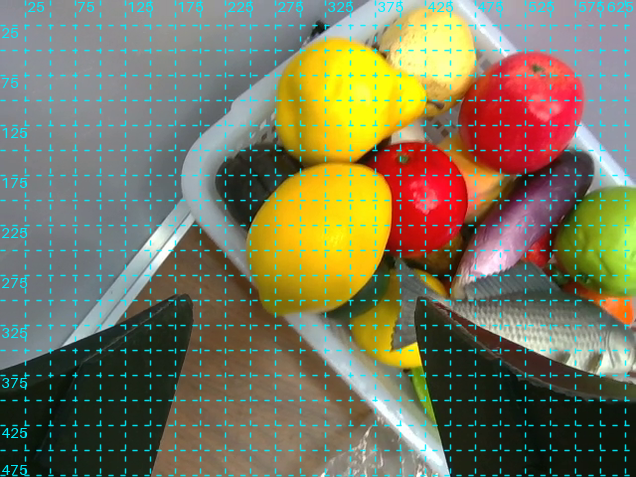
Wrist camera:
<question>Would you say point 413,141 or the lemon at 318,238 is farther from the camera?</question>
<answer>Point 413,141</answer>
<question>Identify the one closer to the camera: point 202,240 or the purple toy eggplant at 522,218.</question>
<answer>The purple toy eggplant at 522,218</answer>
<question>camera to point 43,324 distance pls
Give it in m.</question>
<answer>0.238 meters</answer>
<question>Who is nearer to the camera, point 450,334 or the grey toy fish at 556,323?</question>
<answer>Point 450,334</answer>
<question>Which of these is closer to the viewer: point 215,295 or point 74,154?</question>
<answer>Point 74,154</answer>
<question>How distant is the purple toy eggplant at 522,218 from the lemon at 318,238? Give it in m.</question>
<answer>0.177 meters</answer>
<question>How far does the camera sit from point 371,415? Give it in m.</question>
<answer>0.326 meters</answer>
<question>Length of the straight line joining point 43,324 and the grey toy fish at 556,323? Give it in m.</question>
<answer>0.327 meters</answer>
